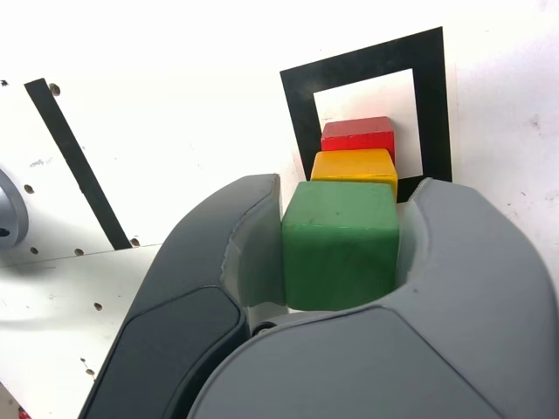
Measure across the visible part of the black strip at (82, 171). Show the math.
True span ≈ 14.9 cm
Opposite edges: (33, 81), (124, 248)
Apparent span = √((124 − 33)² + (248 − 81)²) = 190 px
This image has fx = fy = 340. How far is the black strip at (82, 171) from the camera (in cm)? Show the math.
Distance = focal length × true span / apparent span = 340 × 14.9 / 190 = 26.7 cm
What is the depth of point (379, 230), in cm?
11.0
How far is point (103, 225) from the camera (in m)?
0.302
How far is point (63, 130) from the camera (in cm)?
26.6
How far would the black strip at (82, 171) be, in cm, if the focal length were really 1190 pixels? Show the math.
Distance = focal length × true span / apparent span = 1190 × 14.9 / 190 = 93.3 cm
